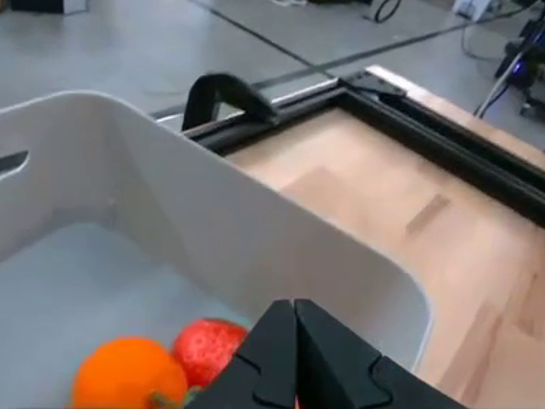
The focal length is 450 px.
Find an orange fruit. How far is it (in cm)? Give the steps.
Pixel: (132, 376)
Edge pixels: (77, 374), (184, 374)
Apparent size = 184 - 77 = 107 px
Actual size: about 4.1 cm
Distance = focal length * actual size / apparent size = 450 * 4.1 / 107 = 17.2 cm
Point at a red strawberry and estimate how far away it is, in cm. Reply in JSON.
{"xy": [209, 342], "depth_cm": 19.9}
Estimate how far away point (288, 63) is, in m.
2.926
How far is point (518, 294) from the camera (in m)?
0.319
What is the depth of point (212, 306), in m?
0.240
